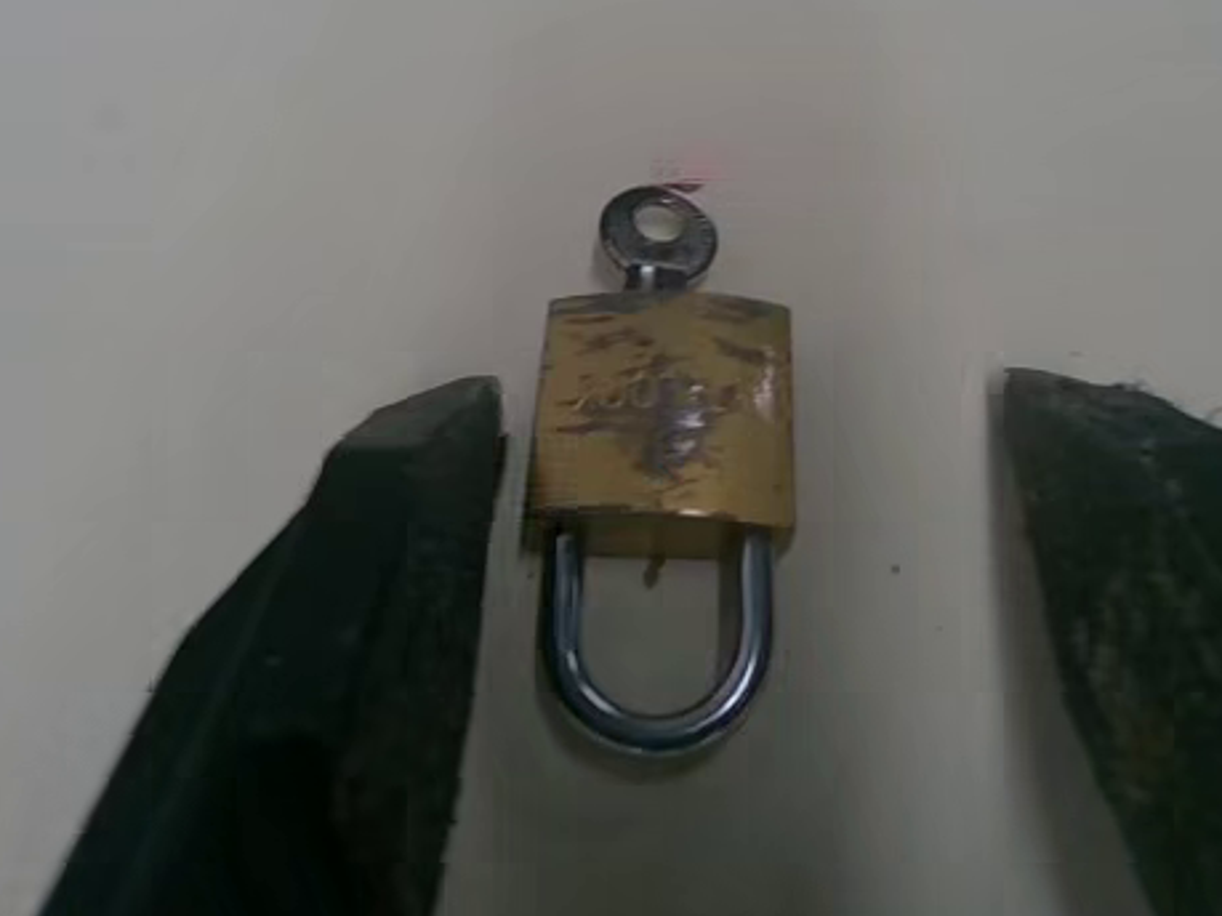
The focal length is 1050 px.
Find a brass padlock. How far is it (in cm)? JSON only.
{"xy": [666, 382], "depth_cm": 9.3}
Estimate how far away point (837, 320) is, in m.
0.107
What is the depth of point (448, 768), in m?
0.081
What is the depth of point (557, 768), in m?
0.087
